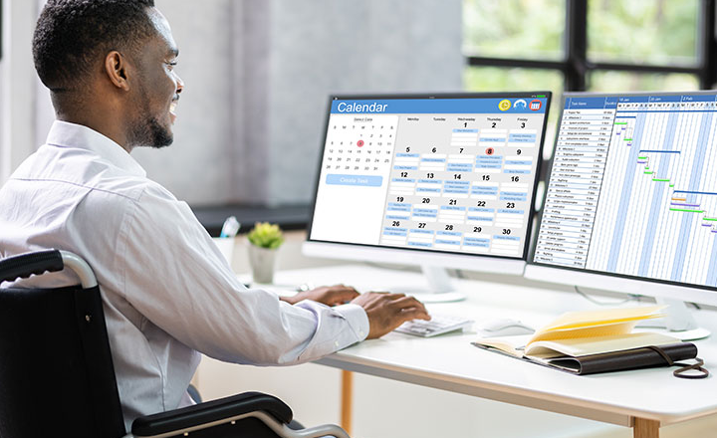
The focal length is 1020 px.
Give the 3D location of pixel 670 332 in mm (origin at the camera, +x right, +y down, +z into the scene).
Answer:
(554, 202, 1790)

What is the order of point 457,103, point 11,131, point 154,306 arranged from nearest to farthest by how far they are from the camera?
point 154,306, point 457,103, point 11,131

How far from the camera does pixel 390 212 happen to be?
2.13 m

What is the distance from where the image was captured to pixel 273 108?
313 cm

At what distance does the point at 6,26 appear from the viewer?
287 cm

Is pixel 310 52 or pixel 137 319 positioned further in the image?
pixel 310 52

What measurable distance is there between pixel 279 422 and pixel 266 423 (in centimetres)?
2

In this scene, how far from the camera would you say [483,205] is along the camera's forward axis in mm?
2024

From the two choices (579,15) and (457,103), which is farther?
(579,15)

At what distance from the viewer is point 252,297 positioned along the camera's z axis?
1448mm

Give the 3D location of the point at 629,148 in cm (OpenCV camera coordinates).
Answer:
(49, -13, 183)

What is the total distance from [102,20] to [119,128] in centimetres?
16

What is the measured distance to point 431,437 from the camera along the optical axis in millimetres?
3119

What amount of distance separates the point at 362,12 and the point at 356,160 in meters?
1.23

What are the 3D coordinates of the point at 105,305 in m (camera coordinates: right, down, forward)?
(-0.34, 0.11, 1.36)

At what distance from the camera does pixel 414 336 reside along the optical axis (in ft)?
5.93

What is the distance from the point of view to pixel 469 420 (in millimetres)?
3192

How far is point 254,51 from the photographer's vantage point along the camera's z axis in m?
3.17

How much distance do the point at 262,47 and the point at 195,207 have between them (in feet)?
1.77

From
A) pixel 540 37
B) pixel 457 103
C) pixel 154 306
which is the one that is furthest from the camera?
pixel 540 37

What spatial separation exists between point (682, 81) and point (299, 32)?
2.54 m

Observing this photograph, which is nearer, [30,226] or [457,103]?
[30,226]

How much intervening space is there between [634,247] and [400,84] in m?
1.67
